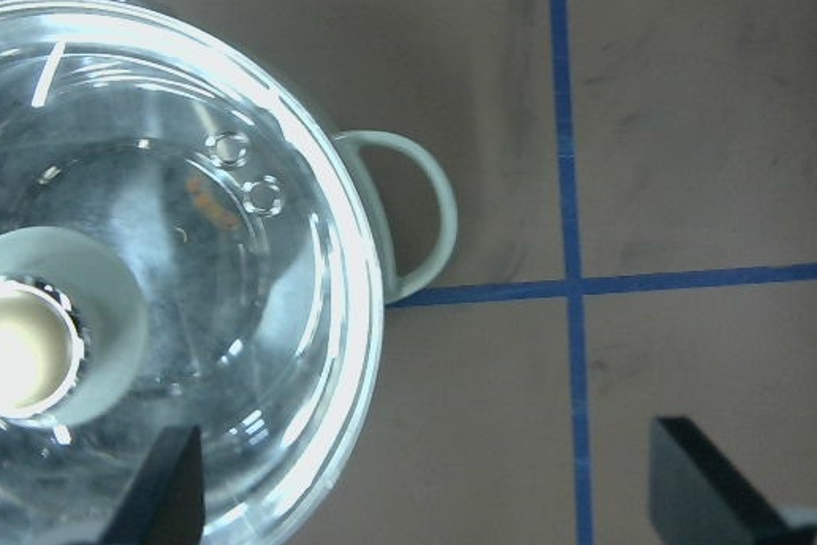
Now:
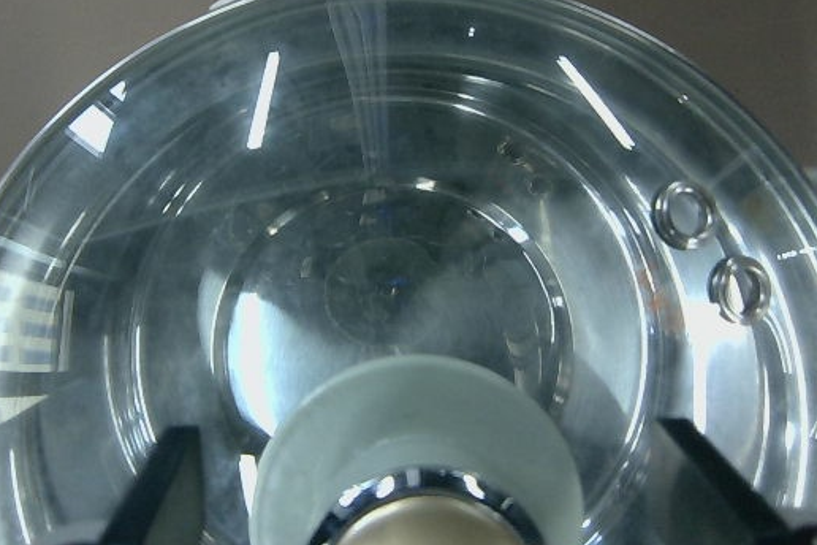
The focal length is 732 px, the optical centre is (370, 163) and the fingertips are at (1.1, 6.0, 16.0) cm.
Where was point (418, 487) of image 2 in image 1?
[29, 285]
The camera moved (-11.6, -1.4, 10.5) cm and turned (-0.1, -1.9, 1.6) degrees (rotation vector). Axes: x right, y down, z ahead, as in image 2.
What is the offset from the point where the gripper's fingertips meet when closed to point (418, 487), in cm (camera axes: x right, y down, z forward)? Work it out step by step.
Match in image 1: (29, 285)
Lens distortion: small
Without the rotation = (29, 285) rotated by (0.1, 1.9, -1.6) degrees = (62, 291)
Disparity in x = 62 - 418 = -356 px
Pixels from centre = 62 - 370 = -308 px
Depth = (focal length * move right - pixels from centre * move ahead) / disparity = (732 * (-11.6) - (-308) * 10.5) / (-356) = (-8491.2 - (-3234)) / (-356) = -5257.2 / (-356) = 14.8 cm
Right of the camera = (x - centre x) * depth / focal length = (418 - 370) * 14.8 / 732 = 1.0 cm
Down from the camera = (y - centre y) * depth / focal length = (487 - 163) * 14.8 / 732 = 6.6 cm
From the fingertips = (right, down, depth) - fingertips = (1.0, 6.6, 14.8) - (1.1, 6.0, 16.0) = (-0.1, 0.6, -1.2) cm
If I closed now, would that point be between the fingertips? yes
